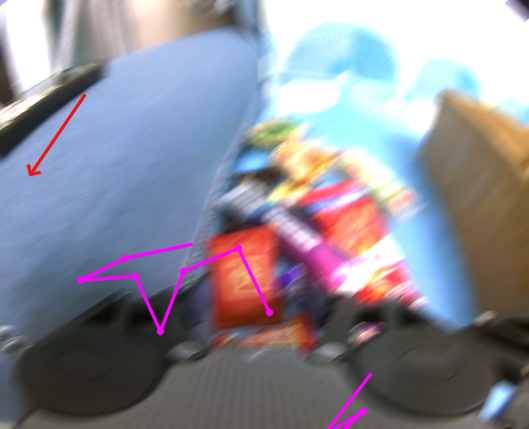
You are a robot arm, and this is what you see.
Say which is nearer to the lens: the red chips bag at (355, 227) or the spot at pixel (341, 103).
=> red chips bag at (355, 227)
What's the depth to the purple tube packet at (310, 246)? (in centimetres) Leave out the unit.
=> 18.5
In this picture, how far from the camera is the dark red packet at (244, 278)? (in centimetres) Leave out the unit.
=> 18.1
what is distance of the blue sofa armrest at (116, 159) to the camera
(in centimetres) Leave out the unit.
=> 10.7
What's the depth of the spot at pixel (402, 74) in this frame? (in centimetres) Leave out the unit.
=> 42.4
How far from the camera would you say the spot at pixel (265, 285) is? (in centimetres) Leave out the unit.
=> 17.9
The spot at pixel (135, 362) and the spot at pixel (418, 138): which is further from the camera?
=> spot at pixel (418, 138)
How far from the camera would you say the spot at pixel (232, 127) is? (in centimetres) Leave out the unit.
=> 26.8
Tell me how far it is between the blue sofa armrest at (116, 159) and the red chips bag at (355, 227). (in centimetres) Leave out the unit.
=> 18.6
